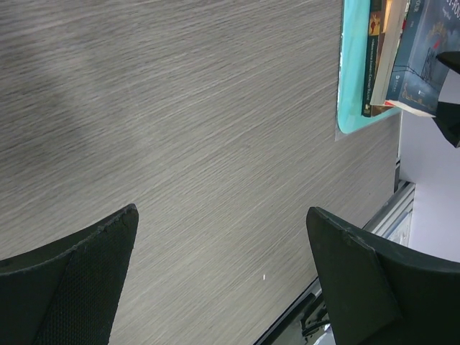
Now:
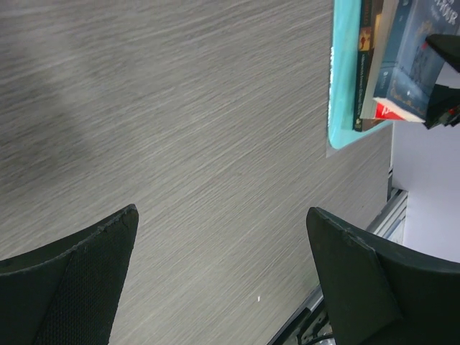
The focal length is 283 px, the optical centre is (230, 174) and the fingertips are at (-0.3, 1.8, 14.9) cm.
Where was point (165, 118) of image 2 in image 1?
[176, 83]
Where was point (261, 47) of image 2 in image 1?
[271, 20]
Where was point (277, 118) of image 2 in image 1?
[286, 94]
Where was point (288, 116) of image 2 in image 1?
[296, 93]
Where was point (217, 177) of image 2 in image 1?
[226, 147]
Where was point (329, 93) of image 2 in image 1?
[338, 75]
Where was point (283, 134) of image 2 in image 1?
[291, 110]
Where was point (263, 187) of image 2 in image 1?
[270, 162]
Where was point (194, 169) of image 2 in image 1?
[204, 137]
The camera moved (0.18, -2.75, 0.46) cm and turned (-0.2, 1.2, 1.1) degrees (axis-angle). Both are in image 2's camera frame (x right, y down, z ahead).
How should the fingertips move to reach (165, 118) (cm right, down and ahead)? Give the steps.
In image 1: (176, 83)
Lens distortion: small
Without the rotation = (176, 83) rotated by (0.2, -1.2, -1.1) degrees = (168, 83)
Disparity in y = 83 - 118 = -35 px
Pixels from centre = 83 - 174 = -91 px
Depth = (focal length · move down - pixels from centre · move ahead) / disparity = (283 · (-2.75) - (-91) · 0.46) / (-35) = (-778.25 - (-41.86)) / (-35) = -736.39 / (-35) = 21.0 cm
Right of the camera = (x - centre x) · depth / focal length = (165 - 230) · 21.0 / 283 = -4.8 cm
Down from the camera = (y - centre y) · depth / focal length = (118 - 174) · 21.0 / 283 = -4.2 cm
From the fingertips = (right, down, depth) - fingertips = (-4.8, -4.2, 21.0) - (-0.3, 1.8, 14.9) = (-4.5, -6.0, 6.1) cm
If I closed now, would that point be between the fingertips? no
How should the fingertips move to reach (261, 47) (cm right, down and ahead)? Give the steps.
In image 1: (271, 20)
Lens distortion: small
Without the rotation = (271, 20) rotated by (0.2, -1.2, -1.1) degrees = (262, 18)
Disparity in y = 18 - 47 = -29 px
Pixels from centre = 18 - 174 = -156 px
Depth = (focal length · move down - pixels from centre · move ahead) / disparity = (283 · (-2.75) - (-156) · 0.46) / (-29) = (-778.25 - (-71.76)) / (-29) = -706.49 / (-29) = 24.4 cm
Right of the camera = (x - centre x) · depth / focal length = (261 - 230) · 24.4 / 283 = 2.7 cm
Down from the camera = (y - centre y) · depth / focal length = (47 - 174) · 24.4 / 283 = -10.9 cm
From the fingertips = (right, down, depth) - fingertips = (2.7, -10.9, 24.4) - (-0.3, 1.8, 14.9) = (3.0, -12.7, 9.5) cm
If I closed now, would that point be between the fingertips? no
